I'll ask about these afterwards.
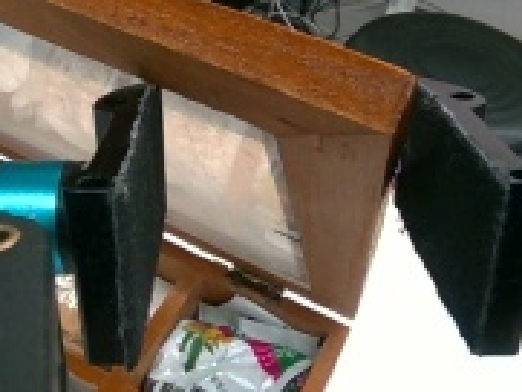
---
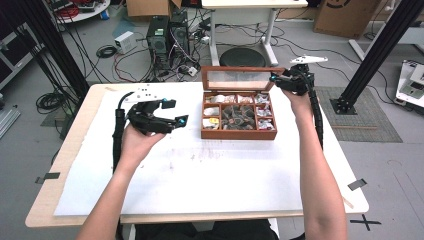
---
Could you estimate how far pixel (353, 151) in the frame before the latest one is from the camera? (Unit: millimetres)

About 110 mm

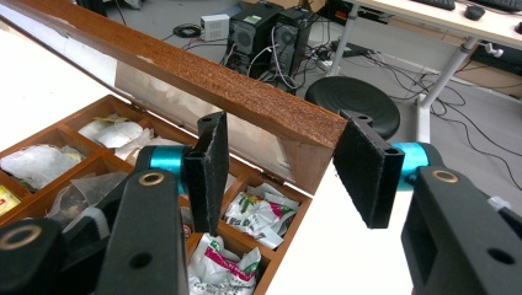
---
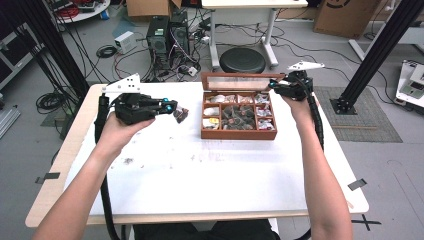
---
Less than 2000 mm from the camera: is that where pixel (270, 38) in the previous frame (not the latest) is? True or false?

True

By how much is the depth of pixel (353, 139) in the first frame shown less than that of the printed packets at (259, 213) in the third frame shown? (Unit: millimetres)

123 mm

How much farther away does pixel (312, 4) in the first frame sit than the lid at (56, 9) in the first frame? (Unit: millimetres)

About 1593 mm

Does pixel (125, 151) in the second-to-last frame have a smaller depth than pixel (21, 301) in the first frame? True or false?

False

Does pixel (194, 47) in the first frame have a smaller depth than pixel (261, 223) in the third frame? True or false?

True

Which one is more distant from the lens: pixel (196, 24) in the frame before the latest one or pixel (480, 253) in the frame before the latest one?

Pixel (196, 24) in the frame before the latest one

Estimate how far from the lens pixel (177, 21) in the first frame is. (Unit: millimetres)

About 117 mm

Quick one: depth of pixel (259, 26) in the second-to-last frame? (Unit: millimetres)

About 1403 mm

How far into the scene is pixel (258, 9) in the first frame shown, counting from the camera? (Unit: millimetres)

About 1651 mm

